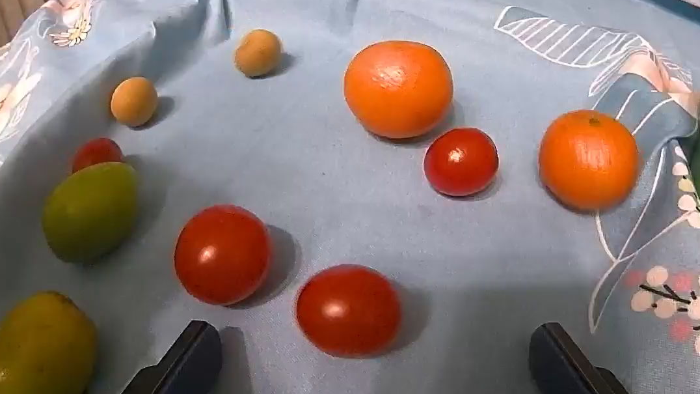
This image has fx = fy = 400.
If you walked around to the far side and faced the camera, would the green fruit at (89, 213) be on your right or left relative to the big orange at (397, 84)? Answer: right
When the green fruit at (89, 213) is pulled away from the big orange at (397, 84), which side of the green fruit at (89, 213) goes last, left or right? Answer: right
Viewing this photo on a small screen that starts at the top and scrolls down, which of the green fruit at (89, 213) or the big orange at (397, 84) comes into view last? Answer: the green fruit
